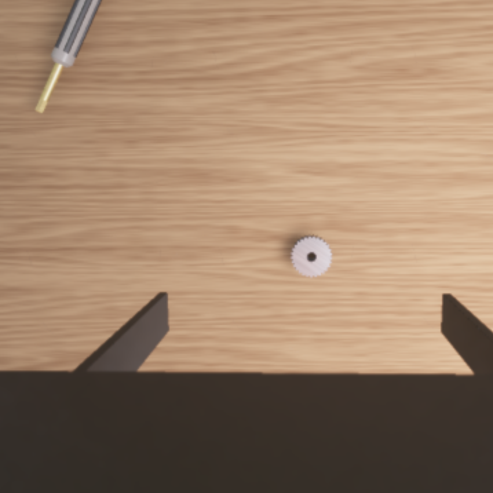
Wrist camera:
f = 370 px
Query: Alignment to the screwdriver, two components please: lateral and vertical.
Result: Left by 6.9 inches, up by 6.0 inches.
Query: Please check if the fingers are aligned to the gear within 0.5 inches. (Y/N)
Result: N.
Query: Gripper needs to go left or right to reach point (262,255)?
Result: Left.
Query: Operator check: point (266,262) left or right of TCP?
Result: Left.
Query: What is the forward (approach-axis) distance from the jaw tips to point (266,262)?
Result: 6.6 inches.
